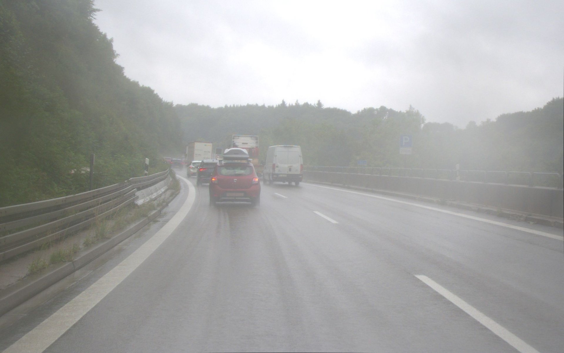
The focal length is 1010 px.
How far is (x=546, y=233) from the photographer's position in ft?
71.6

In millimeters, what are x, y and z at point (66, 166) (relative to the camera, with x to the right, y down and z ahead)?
(-5496, -171, 25886)

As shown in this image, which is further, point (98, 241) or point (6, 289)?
point (98, 241)

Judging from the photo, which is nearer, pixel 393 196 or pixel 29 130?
pixel 29 130

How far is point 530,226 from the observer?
24.2 m

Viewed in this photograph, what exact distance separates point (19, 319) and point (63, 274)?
308 centimetres

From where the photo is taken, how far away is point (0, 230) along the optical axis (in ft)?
39.4

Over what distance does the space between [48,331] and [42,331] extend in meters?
0.08

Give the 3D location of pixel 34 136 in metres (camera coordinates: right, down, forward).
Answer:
(-5.10, -0.76, 20.89)

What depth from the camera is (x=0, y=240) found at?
40.9 ft

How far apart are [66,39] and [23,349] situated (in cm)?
6309

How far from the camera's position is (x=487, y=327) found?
935 centimetres

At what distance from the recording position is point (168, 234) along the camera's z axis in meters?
20.5

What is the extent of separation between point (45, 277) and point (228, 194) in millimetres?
20600

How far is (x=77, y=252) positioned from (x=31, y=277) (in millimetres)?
2306

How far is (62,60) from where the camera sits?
5371 centimetres

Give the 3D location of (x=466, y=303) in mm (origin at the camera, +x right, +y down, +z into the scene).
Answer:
(2052, 1419, 11054)

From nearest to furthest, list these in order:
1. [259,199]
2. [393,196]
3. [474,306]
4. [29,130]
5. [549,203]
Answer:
[474,306] → [29,130] → [549,203] → [259,199] → [393,196]

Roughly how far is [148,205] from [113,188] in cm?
116

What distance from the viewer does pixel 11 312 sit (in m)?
9.73

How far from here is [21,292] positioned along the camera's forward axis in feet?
35.8

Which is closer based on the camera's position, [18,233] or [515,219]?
[18,233]

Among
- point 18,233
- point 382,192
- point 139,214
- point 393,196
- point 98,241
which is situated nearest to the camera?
point 18,233
